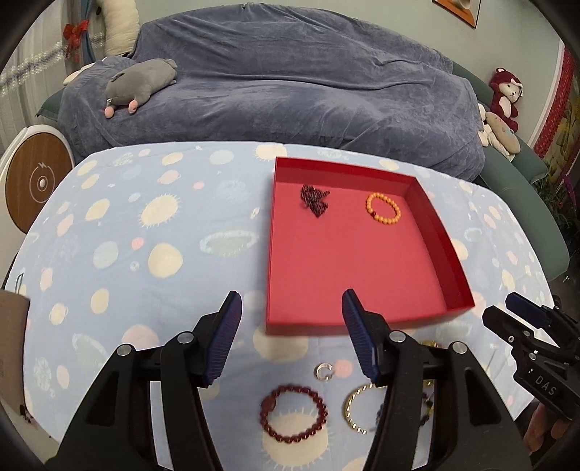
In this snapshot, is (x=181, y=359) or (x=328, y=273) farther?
(x=328, y=273)

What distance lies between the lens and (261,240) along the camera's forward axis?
10.92 inches

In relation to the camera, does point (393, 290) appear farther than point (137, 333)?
Yes

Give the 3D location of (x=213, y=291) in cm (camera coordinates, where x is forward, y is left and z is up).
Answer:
(22.7, 8.4, -6.1)

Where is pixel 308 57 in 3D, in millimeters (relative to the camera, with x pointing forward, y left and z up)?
(893, -93, 930)

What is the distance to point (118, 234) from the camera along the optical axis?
9.92 inches

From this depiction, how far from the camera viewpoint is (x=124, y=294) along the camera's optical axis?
0.667 ft

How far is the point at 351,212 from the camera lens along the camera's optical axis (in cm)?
32.7

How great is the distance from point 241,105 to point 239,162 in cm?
50.9

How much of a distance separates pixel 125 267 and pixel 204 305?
0.12m

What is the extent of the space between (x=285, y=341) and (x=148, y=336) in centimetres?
14.5

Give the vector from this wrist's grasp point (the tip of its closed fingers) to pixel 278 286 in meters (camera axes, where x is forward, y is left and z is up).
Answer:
(0.109, 0.014, -0.020)

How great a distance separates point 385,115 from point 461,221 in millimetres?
689

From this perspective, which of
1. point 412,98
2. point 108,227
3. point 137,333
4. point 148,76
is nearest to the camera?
point 137,333

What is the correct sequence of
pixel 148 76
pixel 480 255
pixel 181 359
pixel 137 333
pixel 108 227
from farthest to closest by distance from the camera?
pixel 148 76 → pixel 480 255 → pixel 108 227 → pixel 137 333 → pixel 181 359

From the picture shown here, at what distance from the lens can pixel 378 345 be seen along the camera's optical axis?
0.231 ft

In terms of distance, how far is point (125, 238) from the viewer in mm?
250

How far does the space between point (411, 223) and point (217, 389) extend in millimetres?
356

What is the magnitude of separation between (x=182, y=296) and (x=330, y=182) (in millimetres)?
272

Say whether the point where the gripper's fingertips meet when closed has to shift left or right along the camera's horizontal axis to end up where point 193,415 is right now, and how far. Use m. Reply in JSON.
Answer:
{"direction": "left", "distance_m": 0.025}

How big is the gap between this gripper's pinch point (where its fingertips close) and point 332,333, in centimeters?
10.1

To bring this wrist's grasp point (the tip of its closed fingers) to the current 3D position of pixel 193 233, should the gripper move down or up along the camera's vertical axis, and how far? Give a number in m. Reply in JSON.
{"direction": "up", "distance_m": 0.037}

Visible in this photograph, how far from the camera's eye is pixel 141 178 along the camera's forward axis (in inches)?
12.98

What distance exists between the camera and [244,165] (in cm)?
37.4

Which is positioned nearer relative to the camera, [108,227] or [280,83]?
[108,227]

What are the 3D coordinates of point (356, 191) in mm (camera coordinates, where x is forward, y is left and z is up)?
(360, -111, 75)

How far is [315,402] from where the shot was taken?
16.6cm
